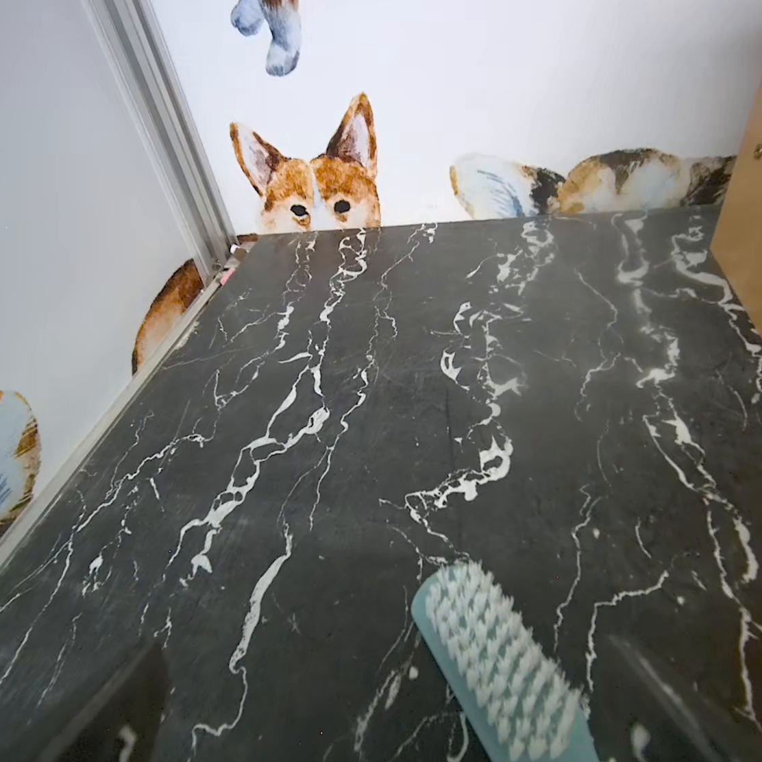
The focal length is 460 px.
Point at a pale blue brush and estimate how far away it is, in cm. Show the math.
Pixel: (525, 712)
Edge pixels: (474, 730), (562, 679)
Apparent span = sqrt((562 - 474)^2 + (730 - 679)^2) = 102 px
Physical span: about 3.4 cm
Depth = focal length * physical span / apparent span = 460 * 3.4 / 102 = 15.3 cm
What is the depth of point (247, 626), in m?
0.20
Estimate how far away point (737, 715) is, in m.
0.15
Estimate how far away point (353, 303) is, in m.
0.37
